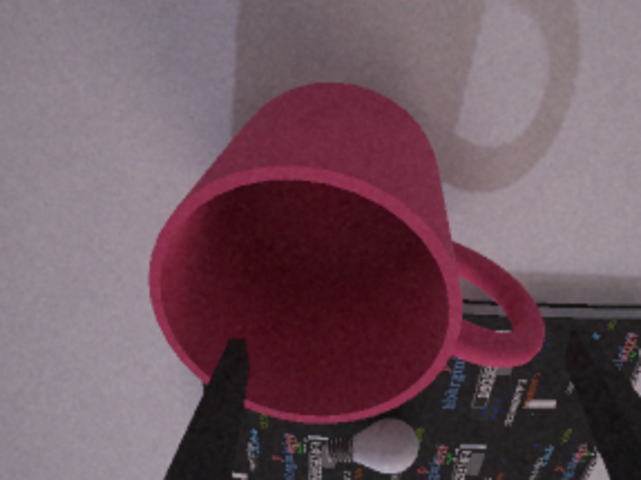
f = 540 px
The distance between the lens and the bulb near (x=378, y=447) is 21.2 cm.
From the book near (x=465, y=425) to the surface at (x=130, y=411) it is 17.0 cm.
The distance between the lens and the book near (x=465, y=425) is 22.9 cm.
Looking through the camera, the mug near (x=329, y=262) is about 20.2 cm away.
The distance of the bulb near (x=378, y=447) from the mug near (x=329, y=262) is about 8.1 cm.
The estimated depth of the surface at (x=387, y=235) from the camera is 19.3 cm.
